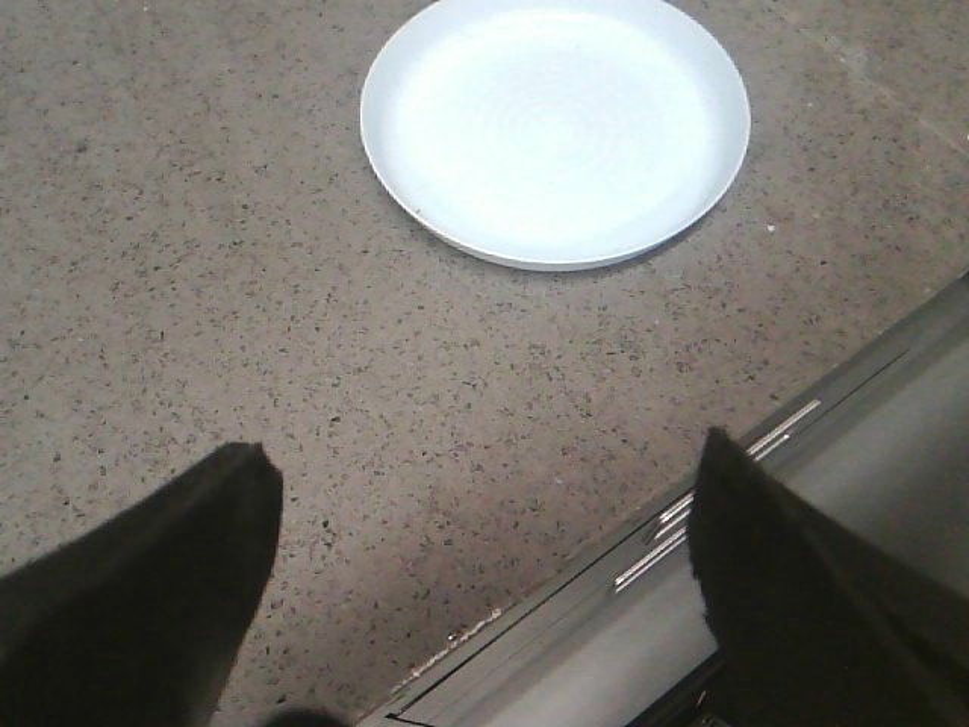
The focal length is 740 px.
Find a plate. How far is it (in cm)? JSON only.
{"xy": [553, 135], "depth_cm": 36.5}
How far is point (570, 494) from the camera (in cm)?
28.4
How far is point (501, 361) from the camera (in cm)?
31.1
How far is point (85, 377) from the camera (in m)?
0.311
